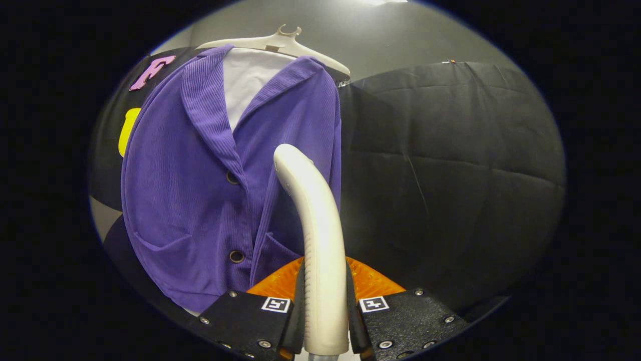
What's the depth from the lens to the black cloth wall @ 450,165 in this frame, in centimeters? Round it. Roughly 40 cm.
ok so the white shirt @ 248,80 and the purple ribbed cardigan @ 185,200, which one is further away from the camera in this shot The white shirt.
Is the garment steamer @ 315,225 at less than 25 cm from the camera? Yes.
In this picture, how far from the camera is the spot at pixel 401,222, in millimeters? Roughly 529 mm.
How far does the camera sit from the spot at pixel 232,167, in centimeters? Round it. Roughly 16 cm.
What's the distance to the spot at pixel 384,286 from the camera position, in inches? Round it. Roughly 3 in.
